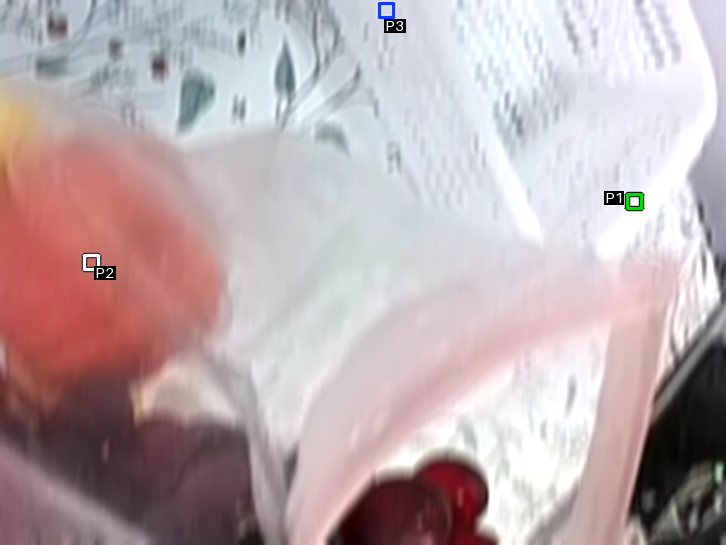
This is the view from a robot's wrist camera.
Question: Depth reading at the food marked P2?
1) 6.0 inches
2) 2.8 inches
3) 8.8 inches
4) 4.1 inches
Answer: 3

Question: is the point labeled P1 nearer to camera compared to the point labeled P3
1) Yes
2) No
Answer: 2

